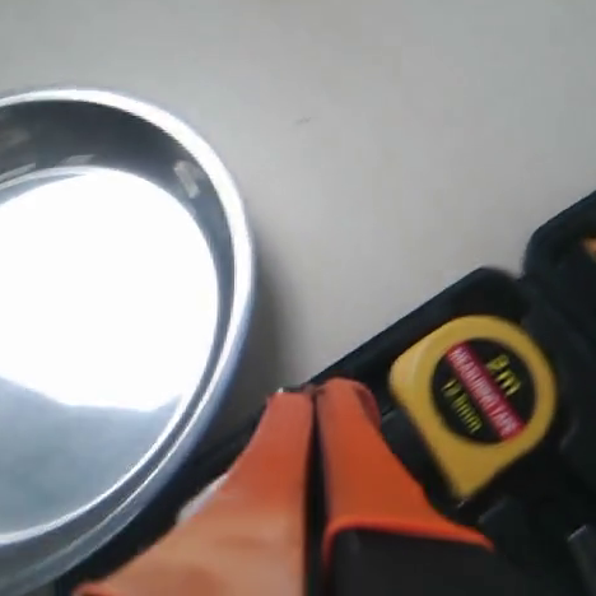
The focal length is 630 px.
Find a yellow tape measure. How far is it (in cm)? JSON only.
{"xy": [480, 392], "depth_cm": 24.7}
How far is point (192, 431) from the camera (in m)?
0.252
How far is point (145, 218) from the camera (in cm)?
32.8
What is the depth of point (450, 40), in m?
0.361
